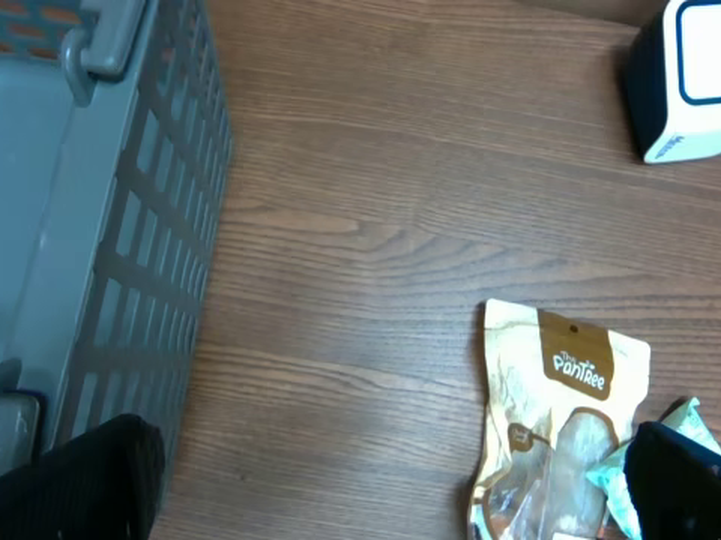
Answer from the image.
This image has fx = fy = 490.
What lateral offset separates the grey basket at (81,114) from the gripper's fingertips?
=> Left: 10.3 cm.
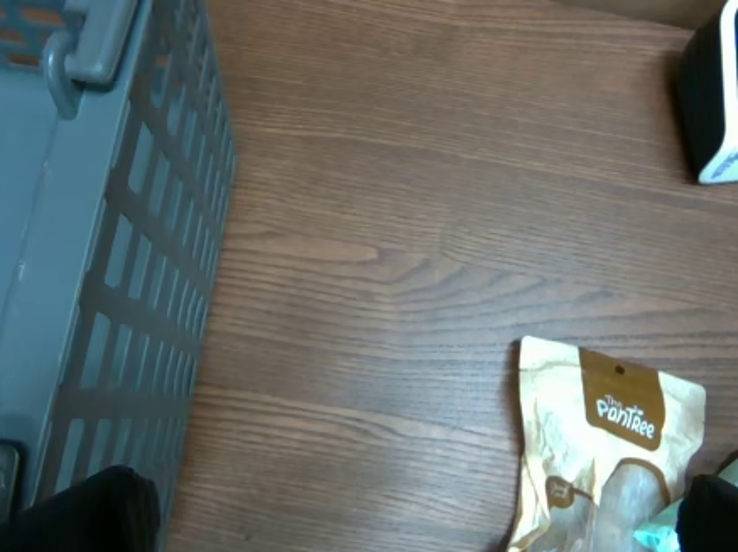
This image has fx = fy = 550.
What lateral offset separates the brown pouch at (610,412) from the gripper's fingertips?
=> Right: 13.4 cm.
